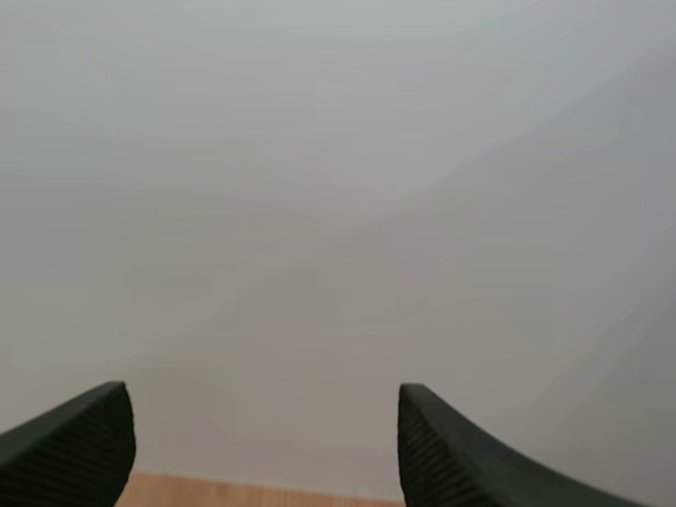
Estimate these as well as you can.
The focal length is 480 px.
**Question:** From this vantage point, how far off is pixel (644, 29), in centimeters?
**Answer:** About 37 cm.

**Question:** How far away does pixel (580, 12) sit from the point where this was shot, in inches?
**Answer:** The depth is 14 in.

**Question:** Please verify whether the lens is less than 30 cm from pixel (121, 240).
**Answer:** nope

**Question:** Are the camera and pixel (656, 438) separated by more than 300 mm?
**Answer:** yep

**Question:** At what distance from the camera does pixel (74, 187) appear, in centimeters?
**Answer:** Around 44 cm.

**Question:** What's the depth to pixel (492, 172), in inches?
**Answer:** About 17 in.

